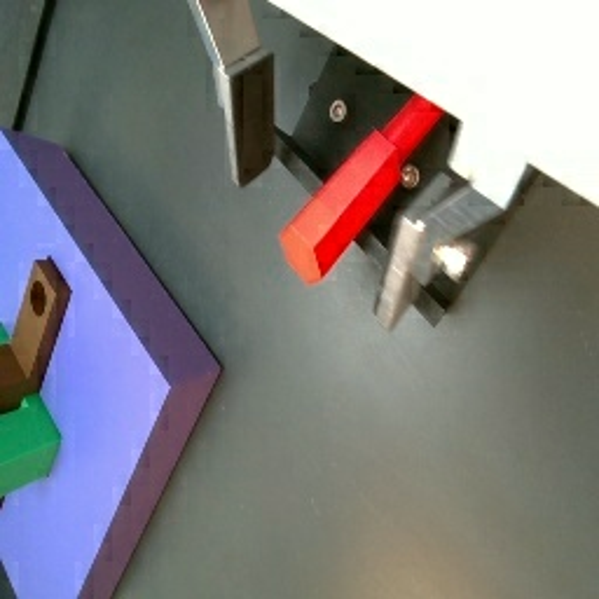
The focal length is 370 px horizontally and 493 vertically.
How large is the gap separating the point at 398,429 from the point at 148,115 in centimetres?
25.4

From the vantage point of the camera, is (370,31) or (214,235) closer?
(370,31)

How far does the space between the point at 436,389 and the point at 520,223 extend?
0.077 meters

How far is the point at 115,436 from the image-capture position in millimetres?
240

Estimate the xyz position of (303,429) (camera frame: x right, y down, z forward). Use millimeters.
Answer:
(7, 62, 239)

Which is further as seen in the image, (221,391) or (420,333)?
(221,391)

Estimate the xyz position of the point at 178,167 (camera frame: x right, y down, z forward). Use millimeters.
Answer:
(-86, -77, 277)

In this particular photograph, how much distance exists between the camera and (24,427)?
25.8cm

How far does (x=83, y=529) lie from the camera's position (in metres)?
0.261

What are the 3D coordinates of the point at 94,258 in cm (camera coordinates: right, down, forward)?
(-13.7, -2.3, 25.3)

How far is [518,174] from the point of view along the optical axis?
87mm

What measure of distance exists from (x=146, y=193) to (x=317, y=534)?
0.756 feet

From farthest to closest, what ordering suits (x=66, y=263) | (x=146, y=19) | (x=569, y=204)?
(x=146, y=19), (x=66, y=263), (x=569, y=204)

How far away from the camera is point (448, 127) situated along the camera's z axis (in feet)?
0.612

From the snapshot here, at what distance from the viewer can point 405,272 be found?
11.8 cm

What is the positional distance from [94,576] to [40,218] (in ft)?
0.673

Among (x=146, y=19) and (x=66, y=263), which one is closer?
(x=66, y=263)

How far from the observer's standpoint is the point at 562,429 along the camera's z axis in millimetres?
175

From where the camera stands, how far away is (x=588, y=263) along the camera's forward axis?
16.9cm

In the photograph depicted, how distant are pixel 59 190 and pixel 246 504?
0.752ft

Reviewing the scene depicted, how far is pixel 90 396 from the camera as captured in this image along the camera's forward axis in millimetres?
251

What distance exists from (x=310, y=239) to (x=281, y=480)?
0.154m

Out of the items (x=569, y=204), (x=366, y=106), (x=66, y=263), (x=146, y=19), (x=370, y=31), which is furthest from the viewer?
(x=146, y=19)
